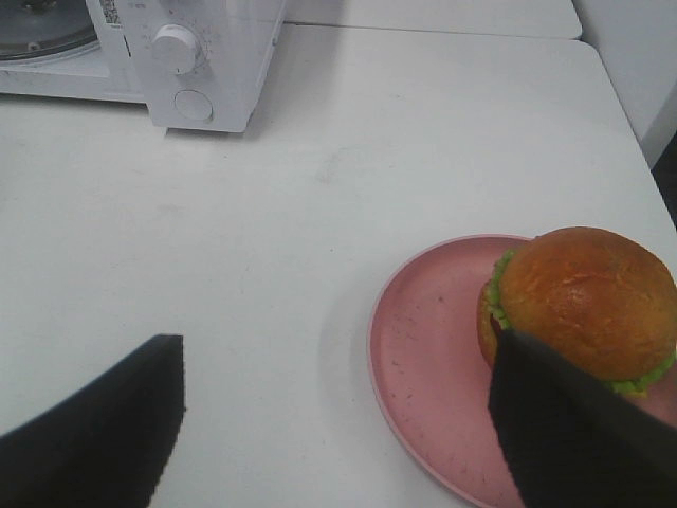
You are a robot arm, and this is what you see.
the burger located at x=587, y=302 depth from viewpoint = 11.6 in
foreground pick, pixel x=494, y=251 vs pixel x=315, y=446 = pixel x=315, y=446
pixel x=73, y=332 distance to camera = 15.6 in
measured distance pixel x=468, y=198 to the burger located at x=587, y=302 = 8.3 in
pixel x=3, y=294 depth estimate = 16.4 in
